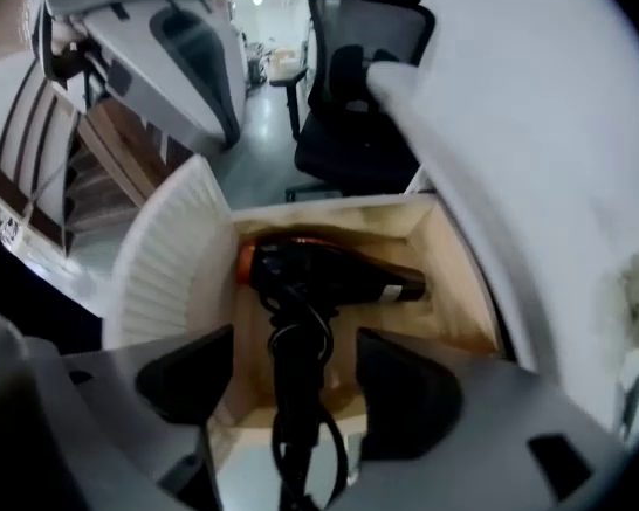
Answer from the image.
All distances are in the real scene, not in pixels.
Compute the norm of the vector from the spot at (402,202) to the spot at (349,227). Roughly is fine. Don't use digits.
seventy-five millimetres

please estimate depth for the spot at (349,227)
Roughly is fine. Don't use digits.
two hundred thirty-five millimetres

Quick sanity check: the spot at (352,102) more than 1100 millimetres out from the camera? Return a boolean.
false

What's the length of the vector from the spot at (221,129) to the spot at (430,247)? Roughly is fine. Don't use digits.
two hundred eighty-four millimetres

